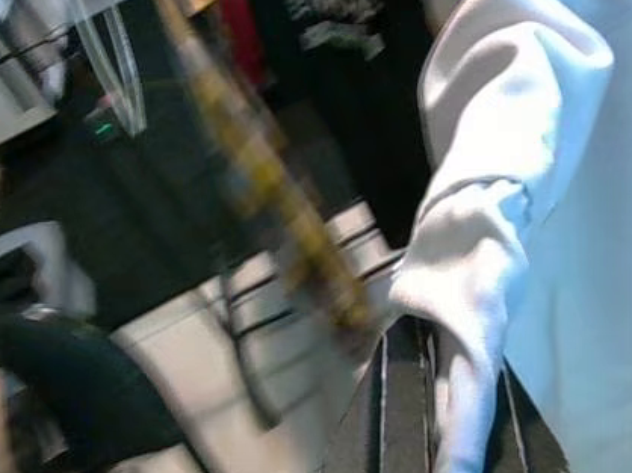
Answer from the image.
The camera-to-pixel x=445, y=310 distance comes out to 78 mm.
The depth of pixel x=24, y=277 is 1102 mm.
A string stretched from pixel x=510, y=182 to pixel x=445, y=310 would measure 24 mm.
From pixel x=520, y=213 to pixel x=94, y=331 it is 531 mm.
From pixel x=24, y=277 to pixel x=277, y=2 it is 635 mm.
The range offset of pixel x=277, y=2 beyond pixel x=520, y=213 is 820 mm.
